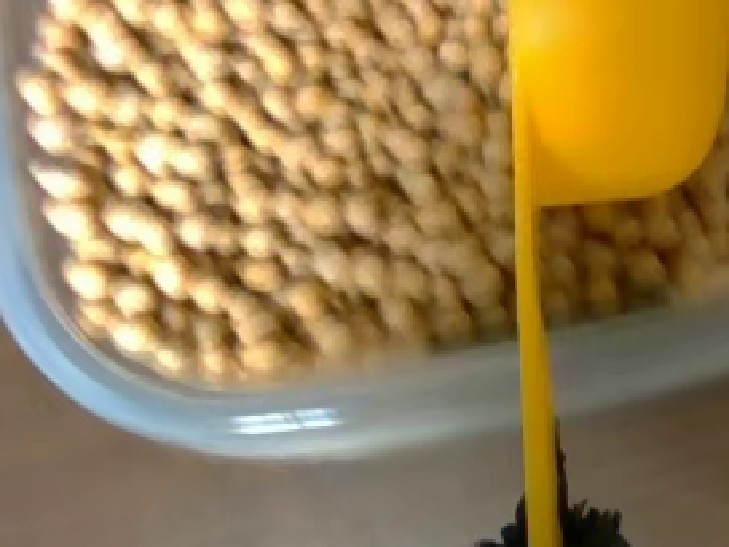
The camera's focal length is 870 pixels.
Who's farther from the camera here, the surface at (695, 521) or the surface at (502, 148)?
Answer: The surface at (695, 521).
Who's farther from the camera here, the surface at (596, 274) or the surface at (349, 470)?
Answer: The surface at (349, 470).
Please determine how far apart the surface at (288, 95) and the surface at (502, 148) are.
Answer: 3.9 centimetres.
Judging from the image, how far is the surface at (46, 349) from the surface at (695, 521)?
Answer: 13.9 centimetres.
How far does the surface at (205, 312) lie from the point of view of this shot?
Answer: 15.0 centimetres.
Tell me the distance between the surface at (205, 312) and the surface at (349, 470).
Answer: 7.2 centimetres.
